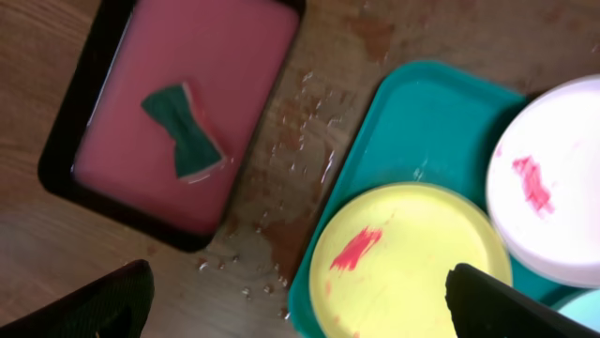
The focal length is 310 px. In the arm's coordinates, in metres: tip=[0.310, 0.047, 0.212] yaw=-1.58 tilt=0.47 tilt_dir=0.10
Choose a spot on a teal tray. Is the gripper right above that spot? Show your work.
Teal tray: at (441, 115)
Where the gripper would land: (311, 204)
Error right in the picture ≈ 0.128 m
Error up in the picture ≈ 0.089 m
Picture right, in the arm's axes = (cos(yaw), sin(yaw)) = (cos(-1.58), sin(-1.58)) = (-0.009, -1.000)
Picture up, in the arm's axes = (-sin(yaw), cos(yaw)) = (1.000, -0.009)
Move = error right × picture right + error up × picture up = 0.128 × (-0.009, -1.000) + 0.089 × (1.000, -0.009) = (0.088, -0.129) m
New position = tip + move = (0.310, 0.047) + (0.088, -0.129) = (0.398, -0.082) m
Distance to move = √(0.088² + (-0.129)²) = 0.156 m
Lined up (within 0.02 m)? 0.156 ≥ 0.02, so no
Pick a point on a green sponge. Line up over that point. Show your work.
Green sponge: at (167, 104)
Where the gripper would land: (311, 204)
Error right in the picture ≈ -0.137 m
Error up in the picture ≈ 0.096 m
Picture right, in the arm's axes = (cos(yaw), sin(yaw)) = (cos(-1.58), sin(-1.58)) = (-0.009, -1.000)
Picture up, in the arm's axes = (-sin(yaw), cos(yaw)) = (1.000, -0.009)
Move = error right × picture right + error up × picture up = -0.137 × (-0.009, -1.000) + 0.096 × (1.000, -0.009) = (0.097, 0.136) m
New position = tip + move = (0.310, 0.047) + (0.097, 0.136) = (0.407, 0.183) m
Distance to move = √(0.097² + 0.136²) = 0.167 m
Lined up before moving (within 0.02 m)? 0.167 ≥ 0.02, so no
